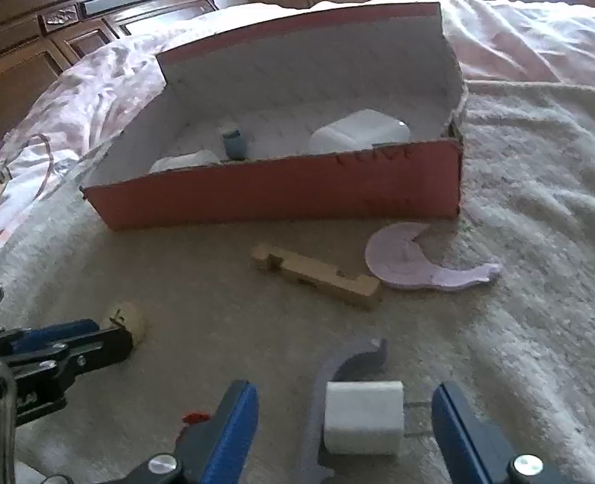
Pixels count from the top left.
How far is the point at x=239, y=9 from where the picture was taken?
[A] 2308 millimeters
[B] 300 millimeters
[C] 1169 millimeters
[D] 592 millimeters
C
How much distance lies between the point at x=394, y=166 and the point at x=359, y=201, point to point?
[A] 32 millimeters
[B] 68 millimeters
A
Tell me how far into the scene the point at x=359, y=201 sits, measured from the camera.
[A] 446 millimeters
[B] 104 millimeters
[C] 216 millimeters
C
I want to know how far the point at x=394, y=166 is from the camera.
[A] 192 millimeters
[B] 106 millimeters
A
From the camera's viewpoint, is the point at x=108, y=286 closer in than the point at x=314, y=398?
[A] No
[B] Yes
A
Along the viewing direction, how far away is the point at x=253, y=483?
[A] 138 millimeters
[B] 34 millimeters
[C] 69 millimeters
[D] 277 millimeters
A
